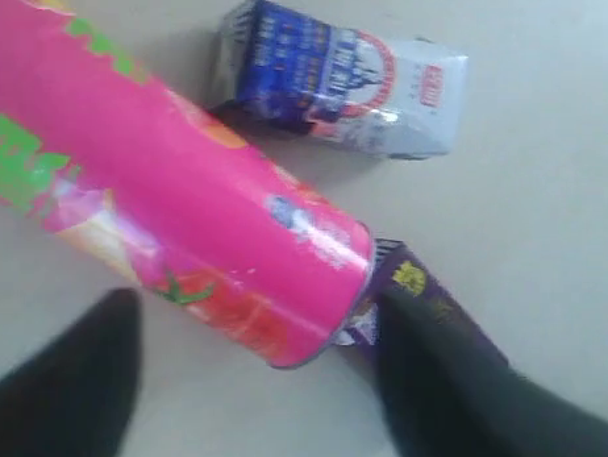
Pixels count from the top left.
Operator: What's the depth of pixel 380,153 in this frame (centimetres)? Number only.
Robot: 28.0
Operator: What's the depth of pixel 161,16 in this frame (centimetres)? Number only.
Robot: 27.7
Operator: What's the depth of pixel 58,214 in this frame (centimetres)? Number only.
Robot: 20.9
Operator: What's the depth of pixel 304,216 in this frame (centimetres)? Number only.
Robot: 23.7
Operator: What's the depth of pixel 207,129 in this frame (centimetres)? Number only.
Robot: 22.4
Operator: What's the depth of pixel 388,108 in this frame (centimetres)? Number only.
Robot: 26.4
